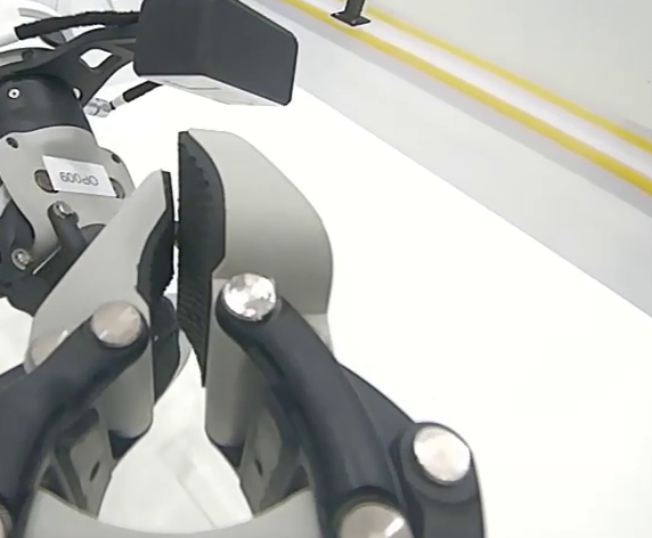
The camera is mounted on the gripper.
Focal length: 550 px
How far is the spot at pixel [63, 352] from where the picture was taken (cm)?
7.7 cm
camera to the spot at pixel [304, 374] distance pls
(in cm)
8.1 cm
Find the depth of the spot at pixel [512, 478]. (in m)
0.420 m
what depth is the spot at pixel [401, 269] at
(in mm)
516 mm
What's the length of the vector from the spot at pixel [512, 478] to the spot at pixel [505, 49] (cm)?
177.8 cm
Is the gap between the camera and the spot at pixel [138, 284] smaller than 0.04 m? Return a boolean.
False
